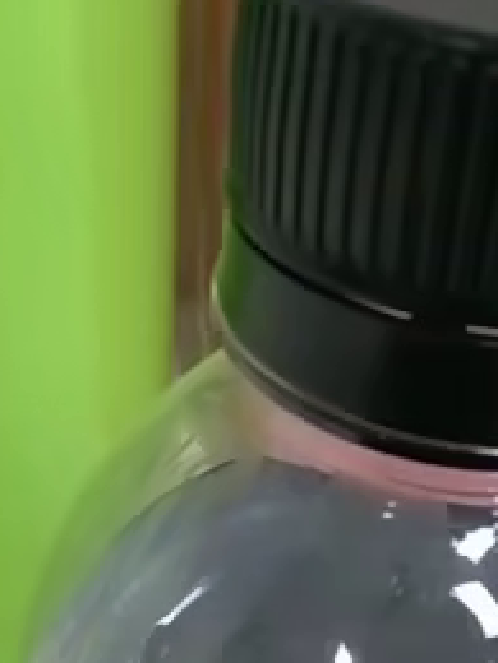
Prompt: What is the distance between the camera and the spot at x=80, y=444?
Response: 0.201m

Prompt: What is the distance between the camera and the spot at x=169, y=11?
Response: 0.189m

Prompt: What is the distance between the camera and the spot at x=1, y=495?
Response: 0.191m

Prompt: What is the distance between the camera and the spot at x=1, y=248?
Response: 0.165m

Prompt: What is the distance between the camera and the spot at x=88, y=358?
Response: 0.192m

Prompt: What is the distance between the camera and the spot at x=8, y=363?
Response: 0.177m

